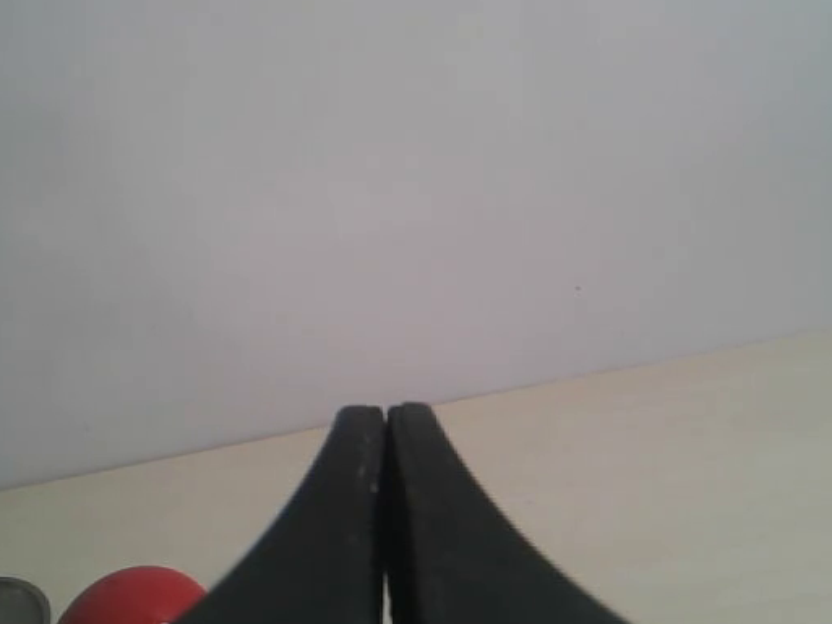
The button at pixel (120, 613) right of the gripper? No.
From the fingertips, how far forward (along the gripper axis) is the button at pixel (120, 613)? Approximately 21.9 centimeters.
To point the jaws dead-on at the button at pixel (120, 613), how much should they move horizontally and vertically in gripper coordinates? 12.9 centimeters left; 24.6 centimeters down.
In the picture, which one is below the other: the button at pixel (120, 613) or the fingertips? The button at pixel (120, 613).
